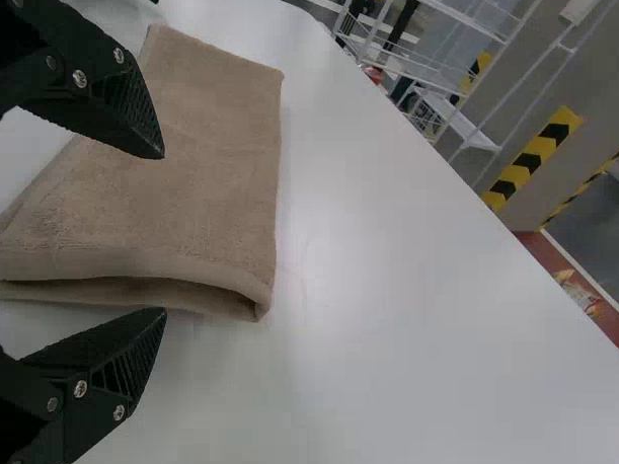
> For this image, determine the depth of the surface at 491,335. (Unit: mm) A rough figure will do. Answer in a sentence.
Relative to the camera, the surface at 491,335 sits at a depth of 377 mm.
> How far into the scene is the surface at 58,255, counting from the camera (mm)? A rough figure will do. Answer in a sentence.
From the viewpoint of this photo, the surface at 58,255 is 222 mm away.
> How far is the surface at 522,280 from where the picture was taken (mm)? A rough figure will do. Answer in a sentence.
The range from the camera to the surface at 522,280 is 476 mm.
